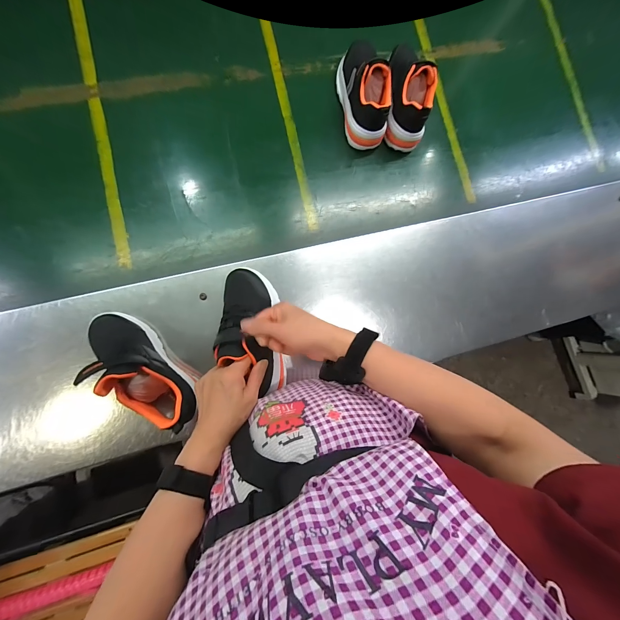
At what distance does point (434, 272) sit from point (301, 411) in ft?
1.311

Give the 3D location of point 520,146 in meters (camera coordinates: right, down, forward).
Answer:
(0.466, -0.361, 0.614)

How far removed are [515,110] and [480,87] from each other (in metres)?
0.101

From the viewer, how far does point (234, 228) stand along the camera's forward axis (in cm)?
52.5

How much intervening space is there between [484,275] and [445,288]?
8.6 centimetres

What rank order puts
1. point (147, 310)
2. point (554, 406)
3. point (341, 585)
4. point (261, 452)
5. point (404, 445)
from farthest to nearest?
1. point (554, 406)
2. point (147, 310)
3. point (261, 452)
4. point (404, 445)
5. point (341, 585)

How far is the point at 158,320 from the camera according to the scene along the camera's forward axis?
0.459 m

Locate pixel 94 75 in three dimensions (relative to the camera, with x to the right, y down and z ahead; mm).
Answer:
(-406, -441, 522)

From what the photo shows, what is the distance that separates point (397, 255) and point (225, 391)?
0.392 m

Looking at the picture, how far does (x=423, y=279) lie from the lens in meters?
0.547

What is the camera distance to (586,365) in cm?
124.6

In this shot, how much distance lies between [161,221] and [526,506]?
601 mm

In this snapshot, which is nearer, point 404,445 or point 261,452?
point 404,445

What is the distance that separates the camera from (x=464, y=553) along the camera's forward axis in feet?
0.481

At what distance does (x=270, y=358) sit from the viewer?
0.422 metres

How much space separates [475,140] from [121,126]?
28.72 inches

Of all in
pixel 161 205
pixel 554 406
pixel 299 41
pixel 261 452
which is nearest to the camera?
pixel 261 452

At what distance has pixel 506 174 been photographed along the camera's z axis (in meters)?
0.601

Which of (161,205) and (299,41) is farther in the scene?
(299,41)

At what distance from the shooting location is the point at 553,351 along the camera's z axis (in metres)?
1.347

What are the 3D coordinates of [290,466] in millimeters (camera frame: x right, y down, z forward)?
(-18, 146, 259)

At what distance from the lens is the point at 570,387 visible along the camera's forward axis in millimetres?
1350

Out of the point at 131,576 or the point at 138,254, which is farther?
the point at 138,254
